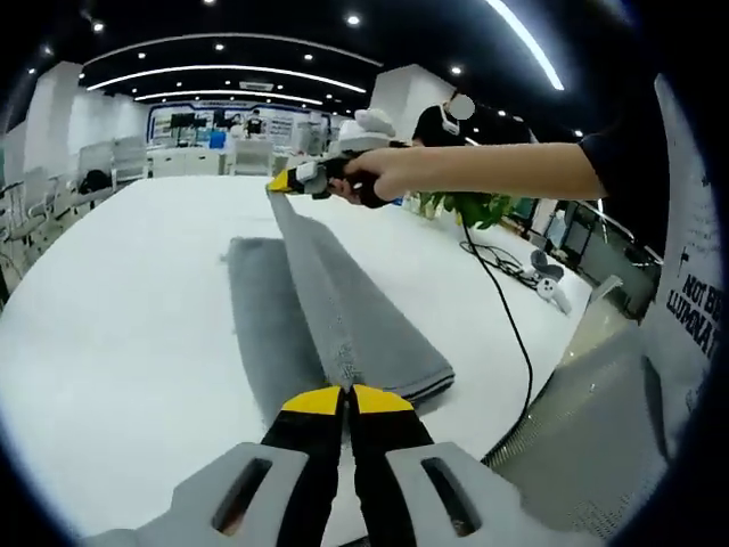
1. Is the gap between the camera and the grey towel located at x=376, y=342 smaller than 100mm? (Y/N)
N
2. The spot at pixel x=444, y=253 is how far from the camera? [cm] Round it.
Maybe 61cm.
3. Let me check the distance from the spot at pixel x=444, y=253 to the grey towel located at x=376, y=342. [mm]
Estimated: 438mm.
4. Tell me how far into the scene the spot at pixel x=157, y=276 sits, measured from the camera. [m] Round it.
About 0.26m.
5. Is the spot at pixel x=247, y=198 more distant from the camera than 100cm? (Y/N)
N
